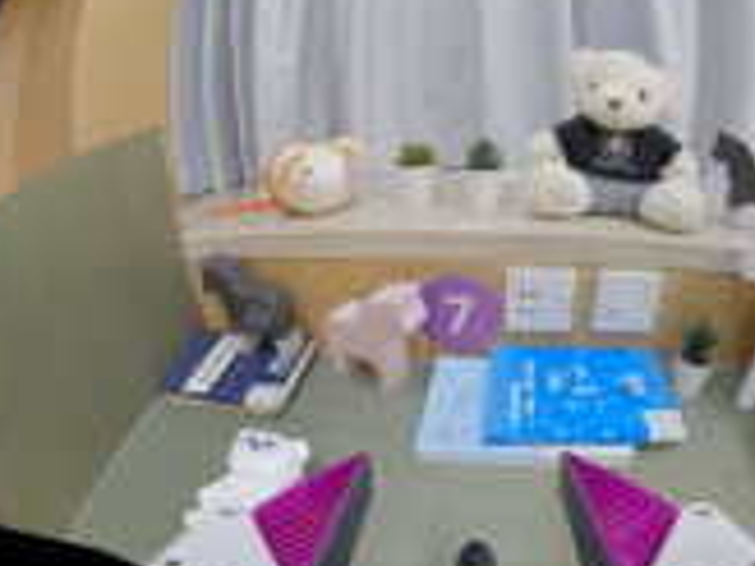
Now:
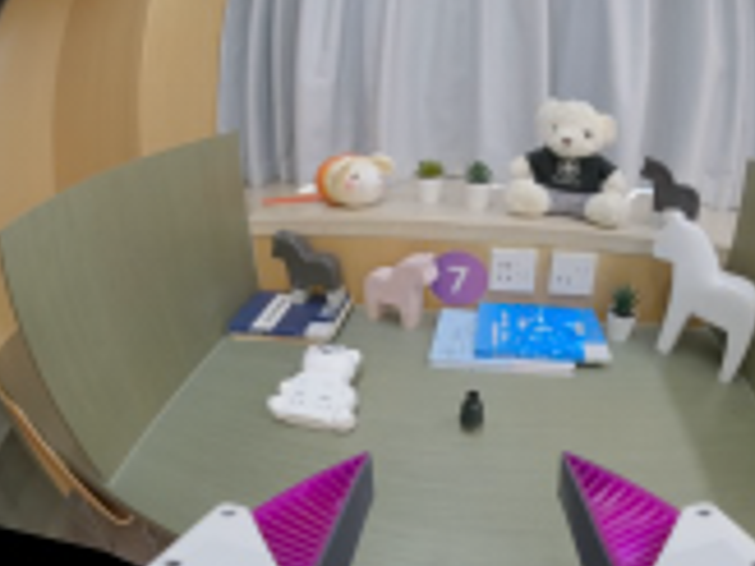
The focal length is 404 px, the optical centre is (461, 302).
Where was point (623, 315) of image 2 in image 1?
[698, 362]
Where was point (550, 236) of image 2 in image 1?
[592, 249]
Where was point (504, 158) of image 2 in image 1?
[520, 137]
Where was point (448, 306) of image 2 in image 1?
[447, 352]
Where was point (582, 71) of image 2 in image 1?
[612, 28]
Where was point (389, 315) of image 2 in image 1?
[362, 367]
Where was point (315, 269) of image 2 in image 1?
[257, 307]
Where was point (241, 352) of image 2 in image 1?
[175, 420]
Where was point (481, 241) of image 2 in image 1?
[490, 260]
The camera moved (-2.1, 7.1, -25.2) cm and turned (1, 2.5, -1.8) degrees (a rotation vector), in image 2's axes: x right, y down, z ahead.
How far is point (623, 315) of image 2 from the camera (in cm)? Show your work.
In image 1: (698, 362)
Lens distortion: too large to triangulate
Estimated depth ≈ 74.0 cm
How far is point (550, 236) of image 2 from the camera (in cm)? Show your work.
In image 1: (592, 249)
Lens distortion: small
Without the rotation = (592, 249) rotated by (-1, -2.5, 1.8) degrees = (574, 261)
Parallax in y = 261 - 236 = 25 px
Pixels from centre = 261 - 302 = -41 px
Depth = (focal length · move down - pixels from centre · move ahead) / parallax = (404 · 7.1 - (-41) · (-25.2)) / 25 = (2868.4 - 1033.2) / 25 = 1835.2 / 25 = 73.4 cm
